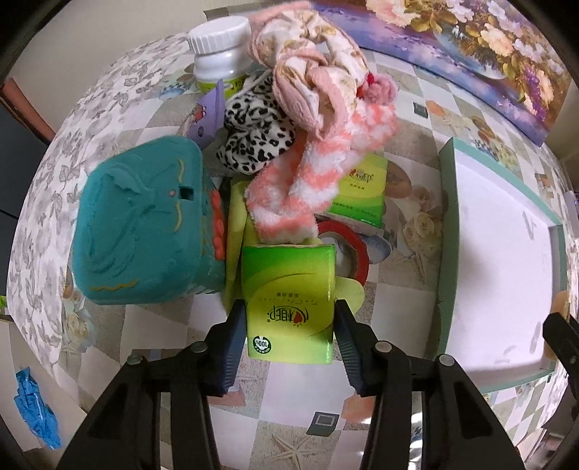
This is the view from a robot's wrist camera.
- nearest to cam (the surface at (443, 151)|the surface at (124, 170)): The surface at (124, 170).
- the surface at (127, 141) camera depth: 7.6 inches.
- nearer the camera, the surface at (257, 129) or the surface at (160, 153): The surface at (160, 153).
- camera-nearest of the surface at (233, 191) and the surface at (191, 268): The surface at (191, 268).
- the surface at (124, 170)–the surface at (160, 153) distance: 0.8 inches.
